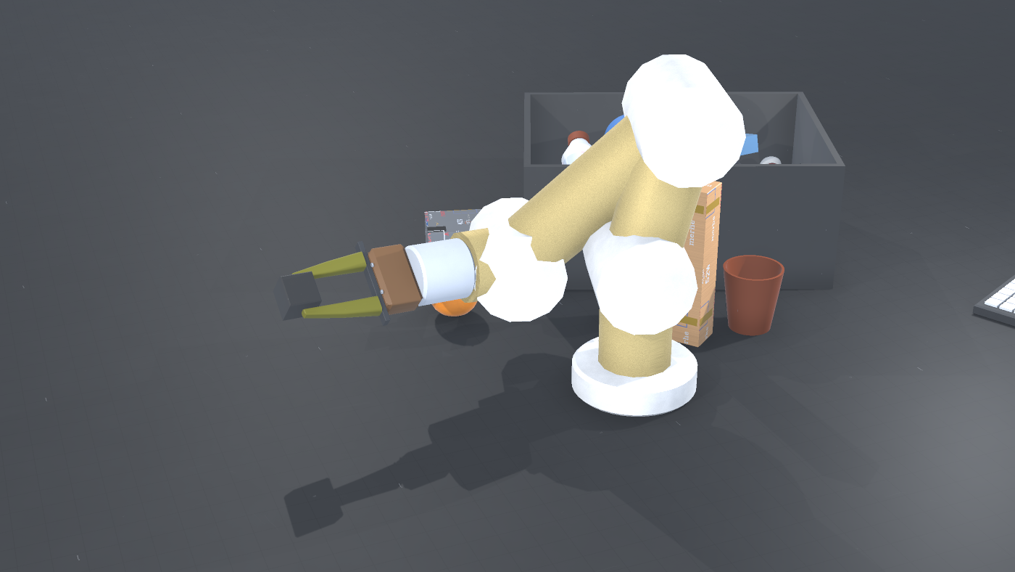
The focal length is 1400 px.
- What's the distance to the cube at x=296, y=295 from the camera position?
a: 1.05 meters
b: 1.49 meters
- b
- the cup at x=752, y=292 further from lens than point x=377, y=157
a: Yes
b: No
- b
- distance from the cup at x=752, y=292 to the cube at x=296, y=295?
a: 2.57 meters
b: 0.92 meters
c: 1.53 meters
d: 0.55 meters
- d
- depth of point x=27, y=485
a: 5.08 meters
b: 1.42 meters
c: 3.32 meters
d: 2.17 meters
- b
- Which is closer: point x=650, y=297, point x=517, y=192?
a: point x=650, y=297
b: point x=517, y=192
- a
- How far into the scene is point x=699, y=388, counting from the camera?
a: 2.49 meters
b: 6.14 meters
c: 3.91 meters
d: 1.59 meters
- d
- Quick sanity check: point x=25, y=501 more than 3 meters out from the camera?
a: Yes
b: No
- b
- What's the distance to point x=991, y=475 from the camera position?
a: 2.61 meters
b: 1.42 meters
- b
